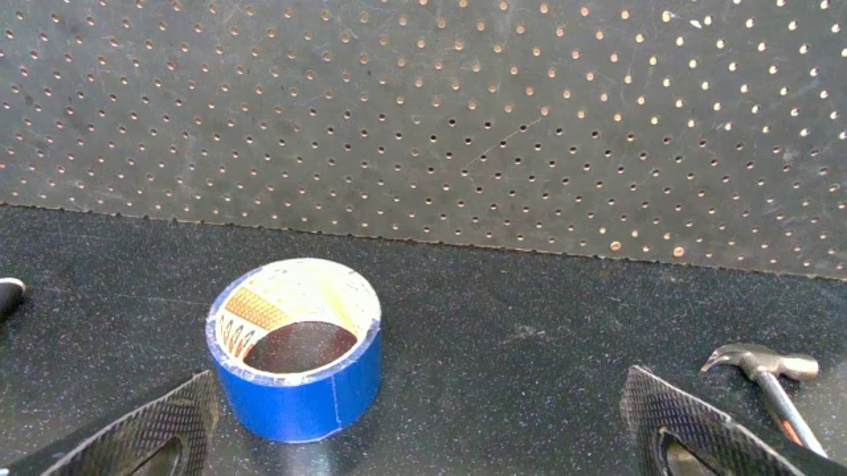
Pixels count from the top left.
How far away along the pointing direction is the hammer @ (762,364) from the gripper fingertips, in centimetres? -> approx. 11.9 cm
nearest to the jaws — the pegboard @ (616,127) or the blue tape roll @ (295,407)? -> the blue tape roll
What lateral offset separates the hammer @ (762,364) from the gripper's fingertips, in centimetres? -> right 19.7 cm
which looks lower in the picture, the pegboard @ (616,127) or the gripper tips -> the gripper tips
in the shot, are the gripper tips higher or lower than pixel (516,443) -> higher
